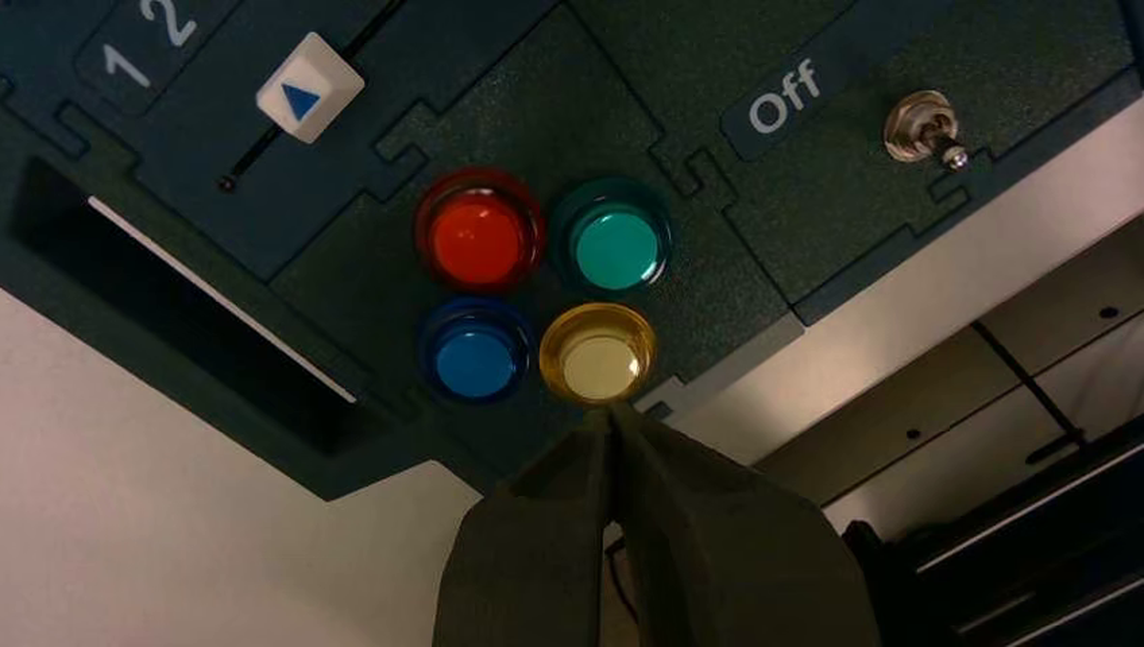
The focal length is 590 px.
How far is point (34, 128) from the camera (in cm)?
12.8
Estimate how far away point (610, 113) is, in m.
0.136
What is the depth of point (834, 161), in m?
0.147
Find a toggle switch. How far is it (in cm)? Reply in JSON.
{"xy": [926, 128], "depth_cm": 13.8}
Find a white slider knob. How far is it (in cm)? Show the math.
Location: (308, 88)
Endpoints: (278, 125), (339, 56)
Size in the image = √((339 − 278)² + (125 − 56)²) = 92 px
Actual size ≈ 1.9 cm
Distance from the camera = focal length × actual size ÷ size in the image = 590 × 1.9 ÷ 92 = 12.2 cm
